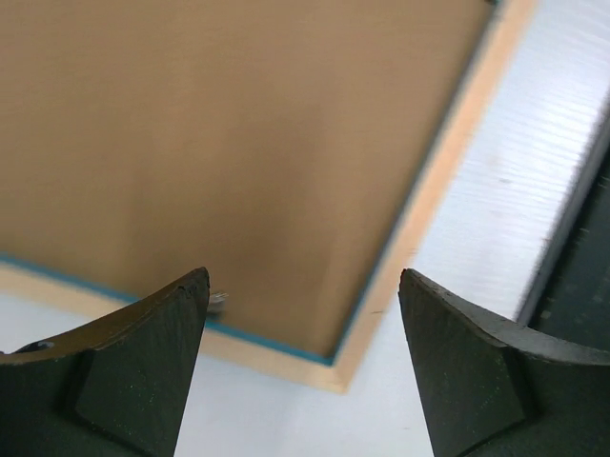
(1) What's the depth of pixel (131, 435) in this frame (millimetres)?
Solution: Somewhere near 84 millimetres.
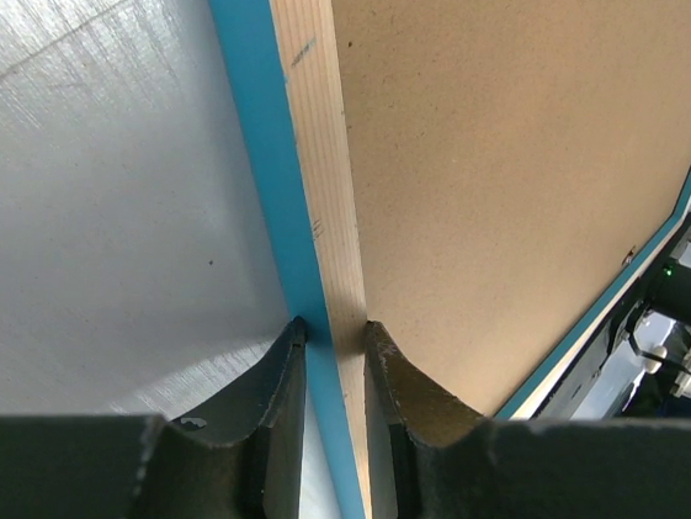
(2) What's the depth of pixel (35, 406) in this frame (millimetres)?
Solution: Somewhere near 102 millimetres.
